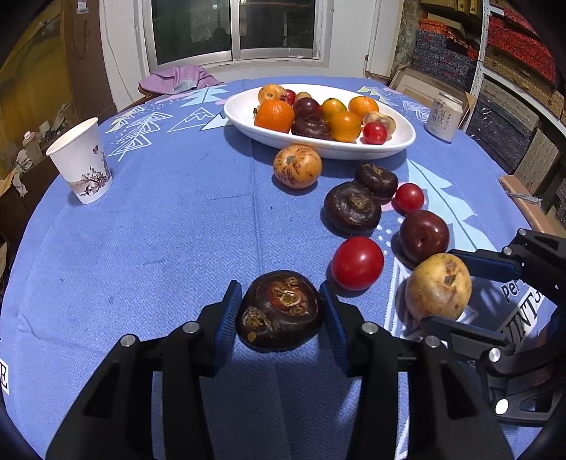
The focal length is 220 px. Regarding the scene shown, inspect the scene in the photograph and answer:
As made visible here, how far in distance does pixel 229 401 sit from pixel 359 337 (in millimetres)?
75

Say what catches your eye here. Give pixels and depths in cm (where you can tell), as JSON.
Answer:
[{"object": "speckled orange fruit", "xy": [297, 165], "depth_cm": 16.4}, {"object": "dark plum", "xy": [423, 235], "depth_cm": 12.3}, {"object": "drink can", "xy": [444, 117], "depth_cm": 27.1}, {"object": "dark brown wrinkled fruit", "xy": [279, 311], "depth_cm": 9.8}, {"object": "white oval bowl", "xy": [244, 122]}, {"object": "paper cup", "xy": [83, 161]}]

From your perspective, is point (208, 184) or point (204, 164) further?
point (204, 164)

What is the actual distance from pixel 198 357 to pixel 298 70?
1494mm

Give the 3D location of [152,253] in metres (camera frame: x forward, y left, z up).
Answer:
(0.142, 0.095, -0.015)

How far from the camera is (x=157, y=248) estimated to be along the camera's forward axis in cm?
14.5

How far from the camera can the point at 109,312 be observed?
0.109 m

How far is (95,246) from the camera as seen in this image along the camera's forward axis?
0.142m

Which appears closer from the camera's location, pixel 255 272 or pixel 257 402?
pixel 257 402

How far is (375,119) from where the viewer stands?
23.0cm

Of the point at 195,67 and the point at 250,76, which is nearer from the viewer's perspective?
the point at 195,67

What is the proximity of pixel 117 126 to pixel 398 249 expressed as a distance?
20.68 inches

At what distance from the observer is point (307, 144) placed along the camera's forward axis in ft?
0.577

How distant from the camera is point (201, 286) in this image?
129 mm

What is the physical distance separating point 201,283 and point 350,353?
98 mm

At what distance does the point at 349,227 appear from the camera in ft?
0.476

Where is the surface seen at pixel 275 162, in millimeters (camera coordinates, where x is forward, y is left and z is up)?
(178, 4, 60)

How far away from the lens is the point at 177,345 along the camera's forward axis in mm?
64
